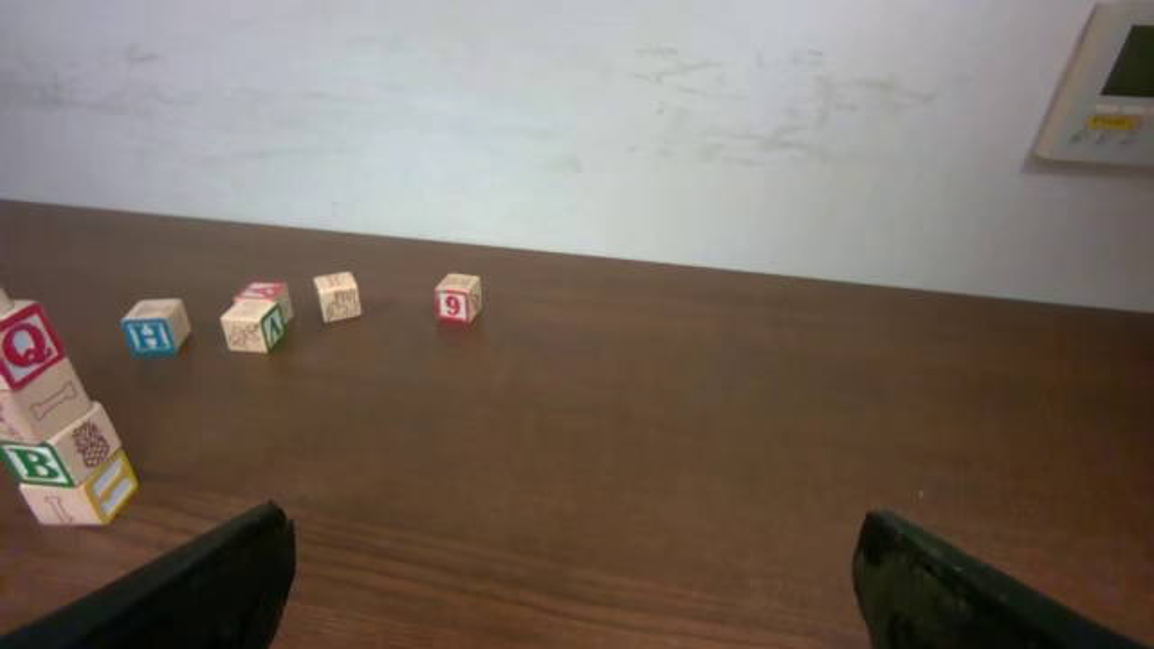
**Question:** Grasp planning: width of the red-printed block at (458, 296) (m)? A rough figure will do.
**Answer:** Edge to edge, the red-printed block at (458, 296) spans 0.04m.

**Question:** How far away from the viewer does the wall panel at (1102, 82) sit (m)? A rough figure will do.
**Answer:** The camera sees the wall panel at (1102, 82) at a depth of 0.48m.

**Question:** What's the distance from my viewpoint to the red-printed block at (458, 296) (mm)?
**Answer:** The red-printed block at (458, 296) is at a depth of 487mm.

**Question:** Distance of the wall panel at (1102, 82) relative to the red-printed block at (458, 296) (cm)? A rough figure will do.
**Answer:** The segment joining the red-printed block at (458, 296) and the wall panel at (1102, 82) has a length of 56cm.

